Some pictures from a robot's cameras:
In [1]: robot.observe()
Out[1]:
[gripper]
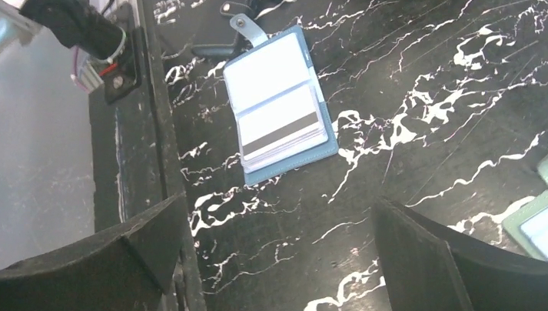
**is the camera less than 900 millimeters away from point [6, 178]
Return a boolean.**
true

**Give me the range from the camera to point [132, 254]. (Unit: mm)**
96 millimeters

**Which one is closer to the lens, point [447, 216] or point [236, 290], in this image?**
point [447, 216]

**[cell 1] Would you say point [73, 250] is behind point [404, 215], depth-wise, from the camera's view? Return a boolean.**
false

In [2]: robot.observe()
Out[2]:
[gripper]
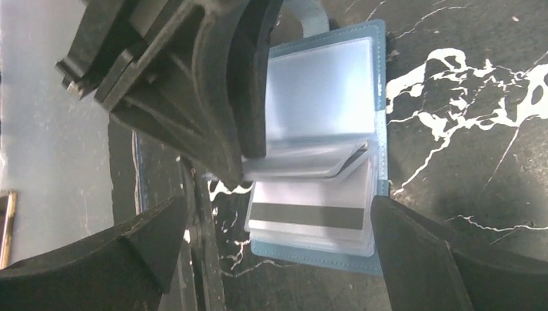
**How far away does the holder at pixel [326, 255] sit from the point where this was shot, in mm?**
222 millimeters

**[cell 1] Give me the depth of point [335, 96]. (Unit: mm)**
333 millimeters

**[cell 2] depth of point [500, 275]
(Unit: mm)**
60 millimeters

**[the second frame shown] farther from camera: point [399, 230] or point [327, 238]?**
point [327, 238]

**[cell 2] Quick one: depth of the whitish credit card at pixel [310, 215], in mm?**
229 millimeters

